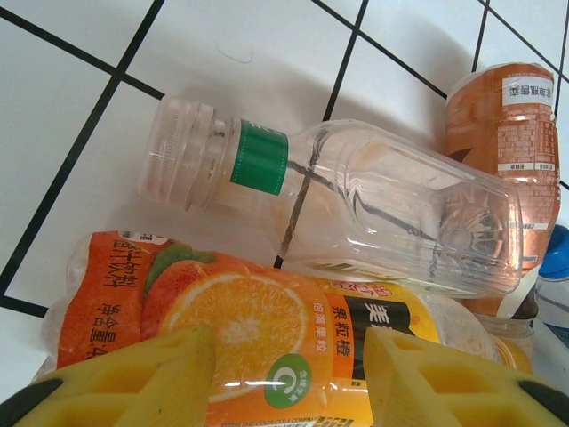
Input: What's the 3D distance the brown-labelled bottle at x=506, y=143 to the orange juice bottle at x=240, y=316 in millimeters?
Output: 164mm.
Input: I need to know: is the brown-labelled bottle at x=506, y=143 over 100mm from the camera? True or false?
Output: True.
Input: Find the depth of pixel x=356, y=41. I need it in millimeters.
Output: 212mm.
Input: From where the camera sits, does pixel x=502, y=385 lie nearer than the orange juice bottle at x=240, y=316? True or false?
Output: True.
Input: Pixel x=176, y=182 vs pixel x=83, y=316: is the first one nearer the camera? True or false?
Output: False.
